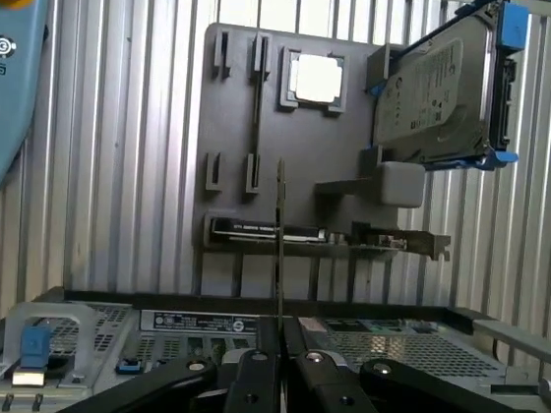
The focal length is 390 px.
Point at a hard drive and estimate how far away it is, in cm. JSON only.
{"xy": [445, 99], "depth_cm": 27.5}
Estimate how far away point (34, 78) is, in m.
0.310
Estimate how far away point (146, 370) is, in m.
0.267
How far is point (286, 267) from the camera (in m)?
0.383
